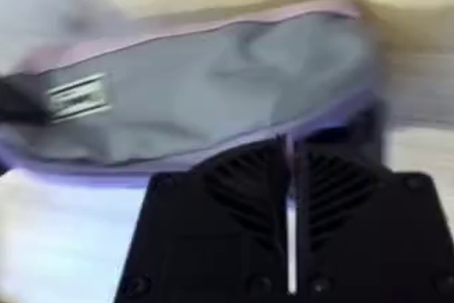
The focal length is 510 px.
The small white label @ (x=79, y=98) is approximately 2.0 cm in width.
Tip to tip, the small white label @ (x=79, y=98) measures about 3.3 cm.
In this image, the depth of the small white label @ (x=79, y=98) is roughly 27.8 cm.
